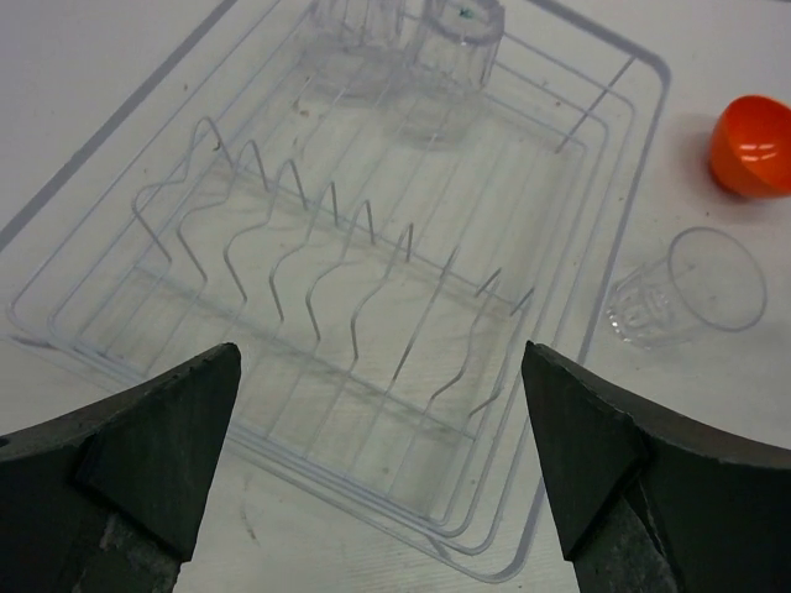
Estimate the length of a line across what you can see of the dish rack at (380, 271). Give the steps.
Real span ≈ 42.7 cm
Edges: (146, 102), (592, 330)
Span in pixels = √((592 - 146)² + (330 - 102)²) = 501 px
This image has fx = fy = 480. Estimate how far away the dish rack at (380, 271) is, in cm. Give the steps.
Distance from the camera = focal length × real span / span in pixels = 480 × 42.7 / 501 = 40.9 cm
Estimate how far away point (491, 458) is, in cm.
35.8
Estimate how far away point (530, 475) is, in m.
0.361
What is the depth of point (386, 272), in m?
0.392
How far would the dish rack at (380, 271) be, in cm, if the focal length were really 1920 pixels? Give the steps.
Distance from the camera = focal length × real span / span in pixels = 1920 × 42.7 / 501 = 163.6 cm
